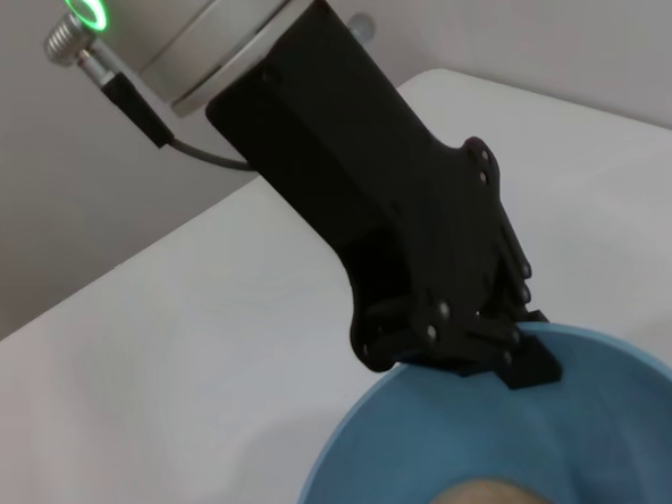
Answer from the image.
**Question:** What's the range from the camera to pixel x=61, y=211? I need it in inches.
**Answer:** 47.7

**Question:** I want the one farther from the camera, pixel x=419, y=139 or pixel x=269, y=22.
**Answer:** pixel x=419, y=139

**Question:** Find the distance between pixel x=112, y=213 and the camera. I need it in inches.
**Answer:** 47.6

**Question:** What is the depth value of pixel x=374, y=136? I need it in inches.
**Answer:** 8.9

